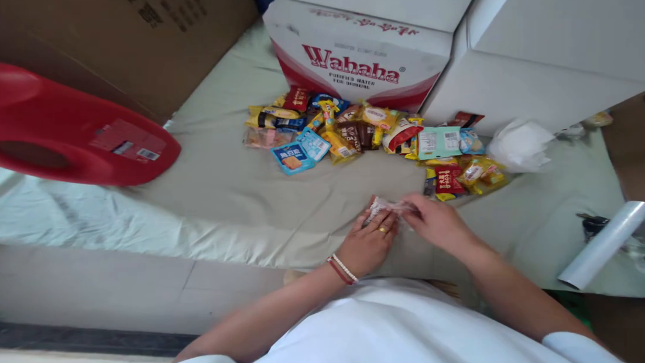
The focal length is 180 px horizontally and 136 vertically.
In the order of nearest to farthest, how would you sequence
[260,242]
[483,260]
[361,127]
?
[483,260]
[260,242]
[361,127]

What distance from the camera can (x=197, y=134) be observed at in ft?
1.666

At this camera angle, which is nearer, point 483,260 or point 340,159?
point 483,260

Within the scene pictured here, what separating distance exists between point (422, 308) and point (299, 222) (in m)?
0.283

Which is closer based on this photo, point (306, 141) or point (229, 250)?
point (229, 250)

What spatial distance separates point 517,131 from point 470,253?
410mm

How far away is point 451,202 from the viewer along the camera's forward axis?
367 mm

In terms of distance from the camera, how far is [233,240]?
40.3 cm

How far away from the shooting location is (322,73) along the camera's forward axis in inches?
17.30

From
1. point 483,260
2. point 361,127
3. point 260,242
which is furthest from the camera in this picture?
point 361,127

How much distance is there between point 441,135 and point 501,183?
213mm

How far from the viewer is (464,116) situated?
0.387 m

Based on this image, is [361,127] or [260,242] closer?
[260,242]

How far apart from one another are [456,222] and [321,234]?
0.839 ft

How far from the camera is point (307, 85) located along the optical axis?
490mm

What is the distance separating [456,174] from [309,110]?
416mm

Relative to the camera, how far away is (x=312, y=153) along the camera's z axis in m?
0.456

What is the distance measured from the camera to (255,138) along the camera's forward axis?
1.568 feet

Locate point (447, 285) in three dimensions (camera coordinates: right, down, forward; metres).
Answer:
(0.304, 0.340, 0.376)

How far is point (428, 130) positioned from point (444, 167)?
12.3 cm

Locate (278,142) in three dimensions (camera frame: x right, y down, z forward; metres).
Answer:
(-0.097, -0.120, 0.483)

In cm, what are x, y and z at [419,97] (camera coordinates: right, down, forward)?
(22.0, -25.6, 40.6)

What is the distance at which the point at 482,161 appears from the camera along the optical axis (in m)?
0.364
